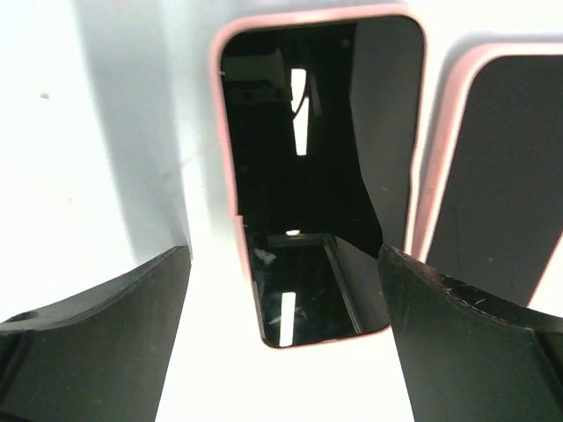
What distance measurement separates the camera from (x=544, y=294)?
0.197 m

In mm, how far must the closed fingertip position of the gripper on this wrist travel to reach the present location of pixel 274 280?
15

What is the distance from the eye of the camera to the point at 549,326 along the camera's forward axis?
0.207 feet

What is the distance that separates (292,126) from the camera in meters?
0.122

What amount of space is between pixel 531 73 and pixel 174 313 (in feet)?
0.526

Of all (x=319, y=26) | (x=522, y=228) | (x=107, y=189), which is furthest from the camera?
(x=522, y=228)

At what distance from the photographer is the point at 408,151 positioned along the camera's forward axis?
0.133 meters

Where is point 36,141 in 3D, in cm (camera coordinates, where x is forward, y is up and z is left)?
(12.1, 2.6, 8.8)

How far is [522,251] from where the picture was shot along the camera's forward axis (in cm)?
17.0

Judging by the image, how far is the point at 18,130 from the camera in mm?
118

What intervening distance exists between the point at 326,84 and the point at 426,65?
3.6 centimetres

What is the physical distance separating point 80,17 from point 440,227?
0.157 meters

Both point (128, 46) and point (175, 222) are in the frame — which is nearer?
point (128, 46)

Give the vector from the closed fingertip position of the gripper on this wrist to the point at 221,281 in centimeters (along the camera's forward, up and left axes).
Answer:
(1.3, -1.5, 2.9)

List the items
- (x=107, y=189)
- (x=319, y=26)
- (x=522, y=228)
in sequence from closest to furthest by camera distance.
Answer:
(x=319, y=26) → (x=107, y=189) → (x=522, y=228)

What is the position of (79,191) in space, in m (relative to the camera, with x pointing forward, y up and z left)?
(0.131, 0.009, 0.079)

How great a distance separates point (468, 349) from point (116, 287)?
91mm

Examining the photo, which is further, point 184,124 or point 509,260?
point 509,260

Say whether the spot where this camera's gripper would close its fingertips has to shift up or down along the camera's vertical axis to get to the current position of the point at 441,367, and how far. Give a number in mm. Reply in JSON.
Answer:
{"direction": "down", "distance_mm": 24}

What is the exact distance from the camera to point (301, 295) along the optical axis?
16.2cm

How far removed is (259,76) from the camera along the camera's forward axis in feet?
0.372

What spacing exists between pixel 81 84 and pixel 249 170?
6.3 centimetres

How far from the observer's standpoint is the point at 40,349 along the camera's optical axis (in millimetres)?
61

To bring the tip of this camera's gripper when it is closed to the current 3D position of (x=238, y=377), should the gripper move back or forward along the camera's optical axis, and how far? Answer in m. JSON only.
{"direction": "forward", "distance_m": 0.048}

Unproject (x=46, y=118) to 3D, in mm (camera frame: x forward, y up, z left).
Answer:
(118, 33, 83)

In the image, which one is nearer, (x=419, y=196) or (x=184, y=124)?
(x=184, y=124)

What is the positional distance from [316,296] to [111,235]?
95 millimetres
